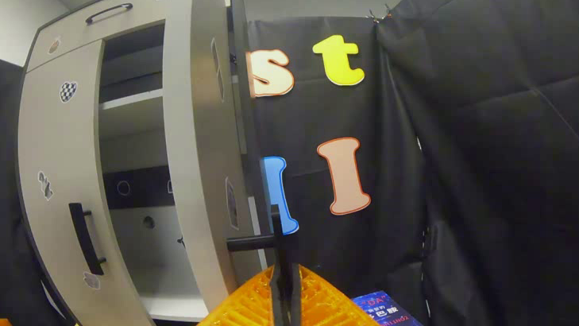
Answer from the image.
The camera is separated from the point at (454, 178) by 75.2 cm.
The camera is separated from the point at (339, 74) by 97.6 cm.
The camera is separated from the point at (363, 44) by 100.8 cm.
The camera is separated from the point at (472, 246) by 68.4 cm.
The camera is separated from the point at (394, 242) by 93.8 cm.
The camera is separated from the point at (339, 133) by 95.1 cm.
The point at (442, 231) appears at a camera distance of 86.5 cm.
